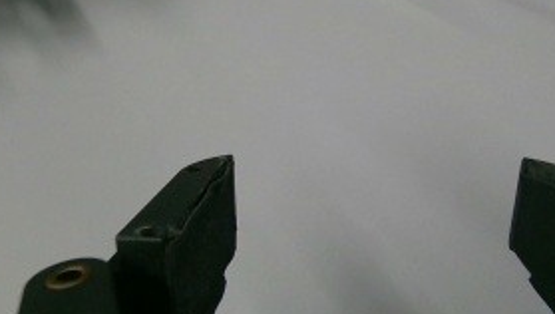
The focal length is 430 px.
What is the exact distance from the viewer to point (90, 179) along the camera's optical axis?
0.760 feet

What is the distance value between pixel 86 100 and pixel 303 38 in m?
0.14

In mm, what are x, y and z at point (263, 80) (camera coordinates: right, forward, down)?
(-7, 244, -43)

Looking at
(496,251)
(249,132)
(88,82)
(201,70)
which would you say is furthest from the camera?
(88,82)

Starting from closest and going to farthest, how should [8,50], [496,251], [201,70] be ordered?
[496,251] < [201,70] < [8,50]

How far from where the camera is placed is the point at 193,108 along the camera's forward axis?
245 mm

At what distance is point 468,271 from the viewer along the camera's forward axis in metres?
0.14

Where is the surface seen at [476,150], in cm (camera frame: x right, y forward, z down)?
(8.4, 17.4, -0.3)

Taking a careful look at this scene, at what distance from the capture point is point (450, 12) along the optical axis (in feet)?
0.78

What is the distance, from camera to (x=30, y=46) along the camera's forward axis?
345 millimetres

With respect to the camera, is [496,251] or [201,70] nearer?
[496,251]

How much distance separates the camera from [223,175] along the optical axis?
9.0cm

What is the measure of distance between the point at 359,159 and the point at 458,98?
0.06 metres

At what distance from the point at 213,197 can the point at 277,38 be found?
0.20 meters

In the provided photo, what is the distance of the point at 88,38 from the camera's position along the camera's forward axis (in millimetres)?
330

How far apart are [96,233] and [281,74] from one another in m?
0.12

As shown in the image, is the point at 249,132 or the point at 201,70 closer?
the point at 249,132

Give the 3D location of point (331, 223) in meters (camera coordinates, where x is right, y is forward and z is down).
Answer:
(0.022, 0.173, 0.027)

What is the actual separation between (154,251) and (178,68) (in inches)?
8.72

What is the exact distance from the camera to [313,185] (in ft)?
0.62

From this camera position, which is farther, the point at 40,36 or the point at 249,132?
the point at 40,36

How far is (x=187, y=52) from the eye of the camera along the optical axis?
0.930ft
